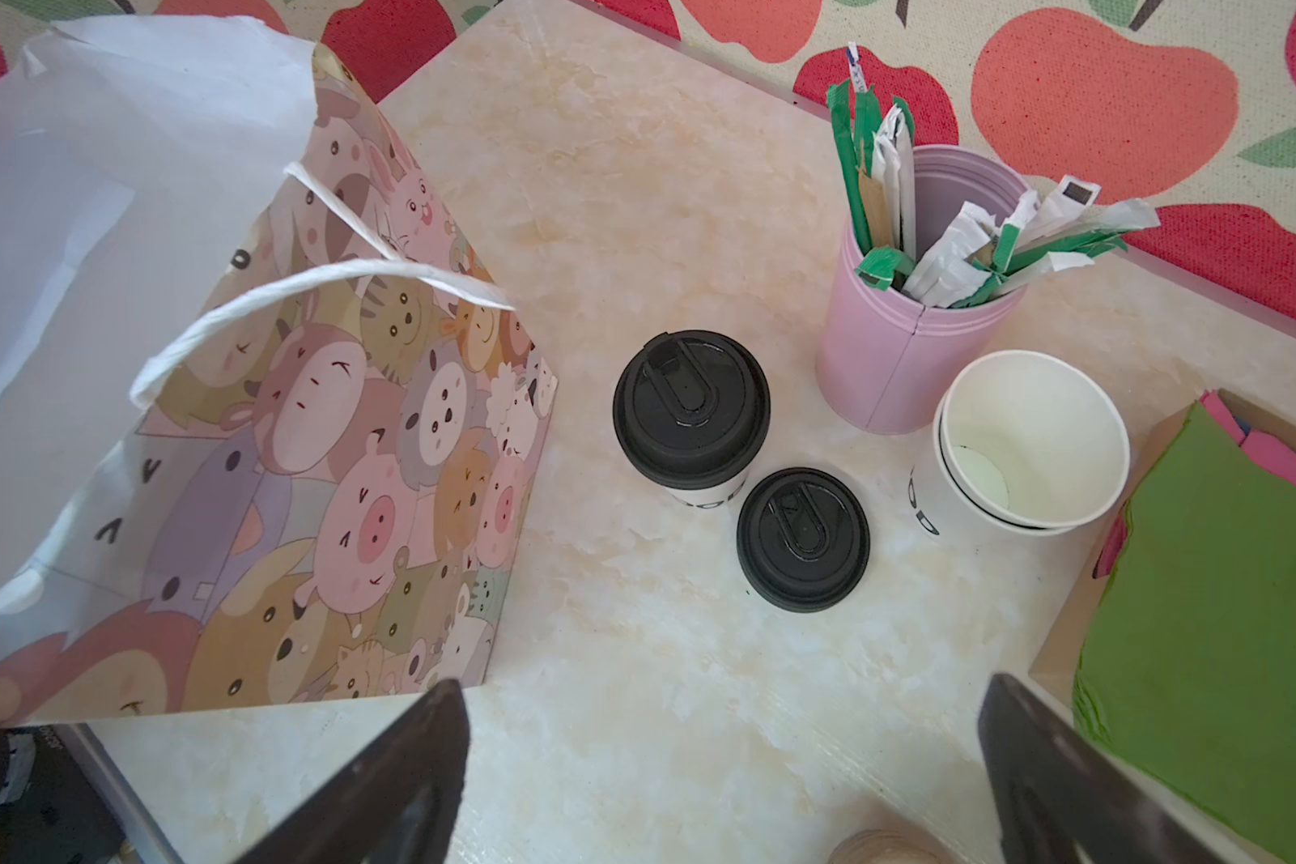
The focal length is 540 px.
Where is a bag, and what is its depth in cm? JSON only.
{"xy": [274, 555], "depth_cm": 18.0}
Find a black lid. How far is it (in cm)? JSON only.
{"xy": [803, 531], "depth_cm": 35.9}
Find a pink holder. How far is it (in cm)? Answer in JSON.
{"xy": [894, 352], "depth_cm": 30.8}
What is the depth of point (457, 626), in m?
0.31
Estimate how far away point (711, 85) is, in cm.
56.9
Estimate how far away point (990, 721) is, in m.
0.09
